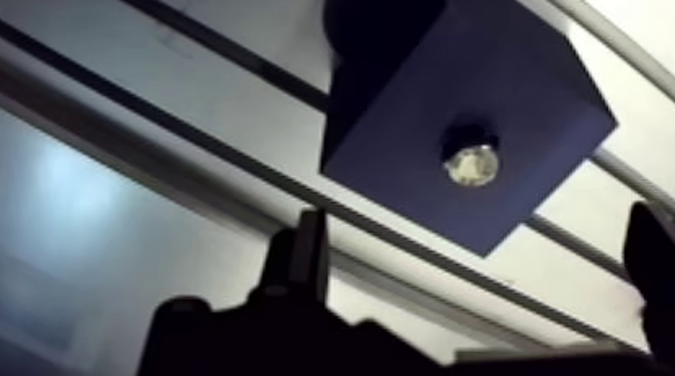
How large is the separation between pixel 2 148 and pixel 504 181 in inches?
9.66

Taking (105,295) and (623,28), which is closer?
(623,28)

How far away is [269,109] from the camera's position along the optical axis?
0.930 feet

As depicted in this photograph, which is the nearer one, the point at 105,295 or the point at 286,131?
the point at 286,131

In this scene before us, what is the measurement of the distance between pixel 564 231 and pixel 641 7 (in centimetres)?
13.5

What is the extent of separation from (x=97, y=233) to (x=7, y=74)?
0.098 m

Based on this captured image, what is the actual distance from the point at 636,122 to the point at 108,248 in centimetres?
28.2

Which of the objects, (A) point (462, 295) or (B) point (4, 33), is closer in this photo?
(B) point (4, 33)

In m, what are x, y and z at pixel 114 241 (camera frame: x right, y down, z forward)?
(-0.121, 0.030, 0.325)

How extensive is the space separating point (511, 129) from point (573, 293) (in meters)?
0.189

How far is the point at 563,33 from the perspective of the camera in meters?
0.251

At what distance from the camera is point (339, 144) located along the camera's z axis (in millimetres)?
207

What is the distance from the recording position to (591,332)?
0.377 metres

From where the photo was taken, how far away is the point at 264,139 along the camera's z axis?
11.54 inches

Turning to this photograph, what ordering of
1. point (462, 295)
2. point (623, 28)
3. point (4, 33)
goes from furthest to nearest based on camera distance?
point (462, 295)
point (4, 33)
point (623, 28)

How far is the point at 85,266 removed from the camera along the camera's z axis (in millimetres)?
340

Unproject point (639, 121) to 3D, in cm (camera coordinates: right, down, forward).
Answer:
(14.4, -3.1, 27.4)

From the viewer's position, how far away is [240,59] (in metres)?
0.272

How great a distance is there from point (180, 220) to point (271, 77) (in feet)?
0.296

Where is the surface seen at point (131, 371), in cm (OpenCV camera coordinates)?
(-14.4, 12.9, 40.6)

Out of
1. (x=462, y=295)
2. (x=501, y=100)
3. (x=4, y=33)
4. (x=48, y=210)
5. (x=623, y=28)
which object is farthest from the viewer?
(x=462, y=295)

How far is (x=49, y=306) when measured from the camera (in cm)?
36.8

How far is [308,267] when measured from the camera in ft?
0.452
